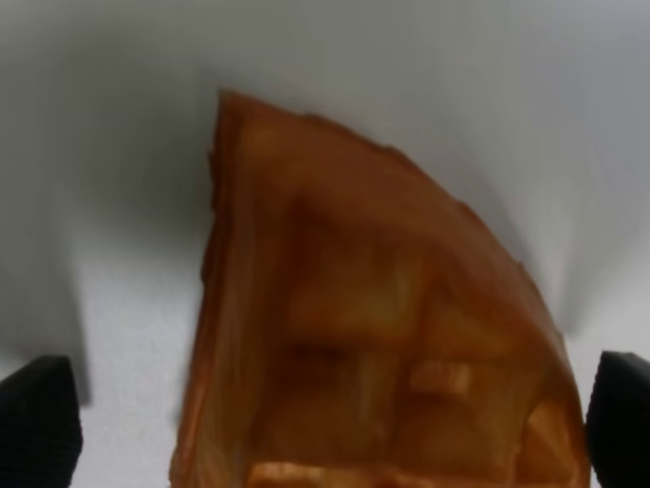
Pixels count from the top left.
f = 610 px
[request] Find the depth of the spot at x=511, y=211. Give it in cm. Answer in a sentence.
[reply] The camera sees the spot at x=511, y=211 at a depth of 12.4 centimetres.
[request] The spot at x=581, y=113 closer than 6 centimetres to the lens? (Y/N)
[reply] N
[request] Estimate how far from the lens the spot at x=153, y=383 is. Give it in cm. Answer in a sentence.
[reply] The distance from the camera to the spot at x=153, y=383 is 12.5 centimetres.
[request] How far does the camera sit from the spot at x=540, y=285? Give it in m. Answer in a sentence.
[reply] The camera is separated from the spot at x=540, y=285 by 0.131 metres.
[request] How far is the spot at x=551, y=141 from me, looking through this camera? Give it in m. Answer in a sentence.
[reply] The depth of the spot at x=551, y=141 is 0.120 metres.
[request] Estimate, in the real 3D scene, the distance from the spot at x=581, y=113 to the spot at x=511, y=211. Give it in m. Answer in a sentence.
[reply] Measured in 3D, the distance from the spot at x=581, y=113 to the spot at x=511, y=211 is 0.023 metres.
